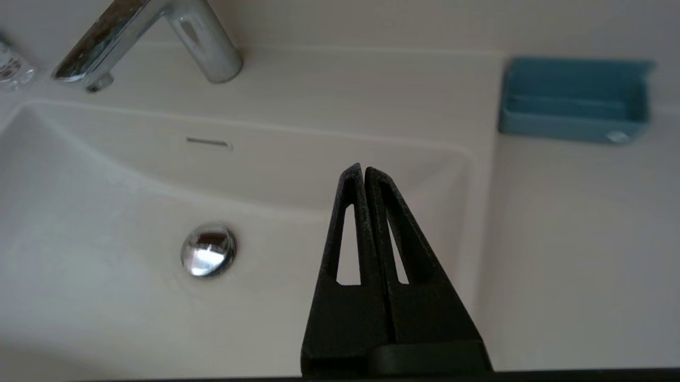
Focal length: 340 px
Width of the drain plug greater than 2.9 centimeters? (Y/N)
Y

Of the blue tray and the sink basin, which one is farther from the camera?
sink basin

